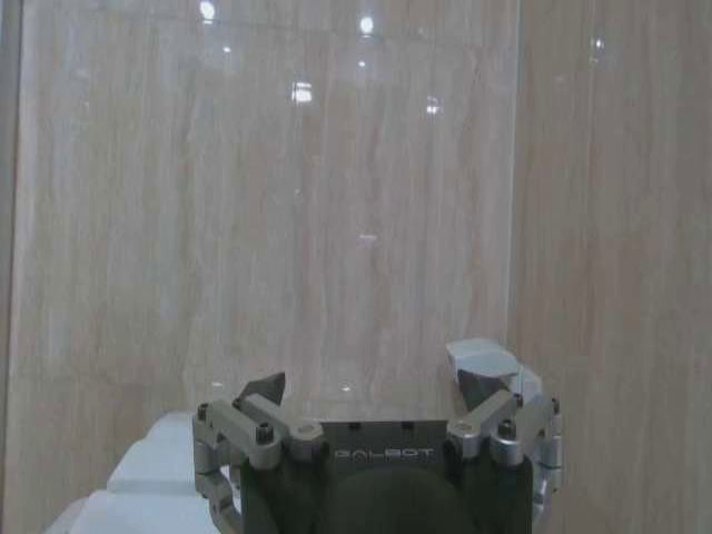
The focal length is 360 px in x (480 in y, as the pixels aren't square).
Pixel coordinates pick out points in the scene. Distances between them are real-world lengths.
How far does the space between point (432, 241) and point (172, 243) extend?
0.415 metres

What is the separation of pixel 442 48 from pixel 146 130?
0.493m

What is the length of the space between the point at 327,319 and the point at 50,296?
0.423m

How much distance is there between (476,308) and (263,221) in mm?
365

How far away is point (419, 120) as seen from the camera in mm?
602

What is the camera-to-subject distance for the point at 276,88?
1.917 ft

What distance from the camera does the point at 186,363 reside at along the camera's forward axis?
0.554m

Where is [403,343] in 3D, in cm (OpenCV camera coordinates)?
(7.2, 8.8, 58.9)

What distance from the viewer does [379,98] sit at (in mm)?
597

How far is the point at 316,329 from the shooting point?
0.581m

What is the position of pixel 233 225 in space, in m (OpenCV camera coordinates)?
(-0.201, -0.055, 0.575)

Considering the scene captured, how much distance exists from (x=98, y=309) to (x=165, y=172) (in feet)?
0.613

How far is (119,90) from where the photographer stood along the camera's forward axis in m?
0.567

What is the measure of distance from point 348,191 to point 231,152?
19.3 centimetres

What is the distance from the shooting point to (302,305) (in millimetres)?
581

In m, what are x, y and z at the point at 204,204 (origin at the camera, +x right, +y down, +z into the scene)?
(-0.246, -0.080, 0.573)

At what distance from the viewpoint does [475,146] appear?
0.607 metres

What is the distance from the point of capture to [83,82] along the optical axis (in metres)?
0.559
